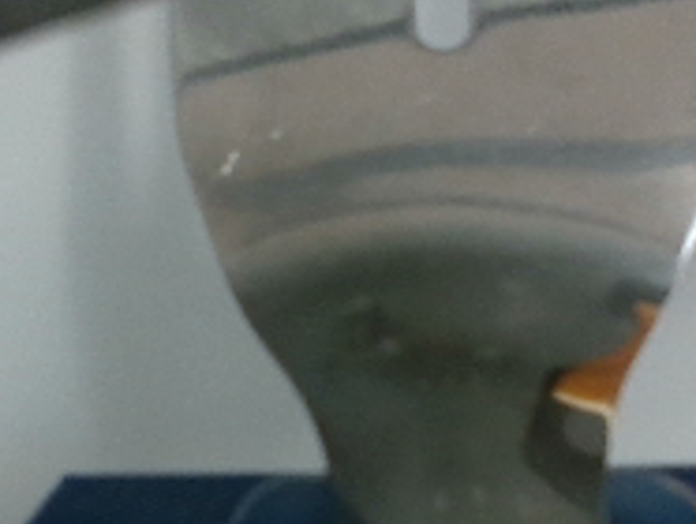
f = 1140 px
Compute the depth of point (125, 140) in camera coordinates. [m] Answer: 0.173 meters
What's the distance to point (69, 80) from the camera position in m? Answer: 0.178 meters
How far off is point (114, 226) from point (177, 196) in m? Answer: 0.010 meters
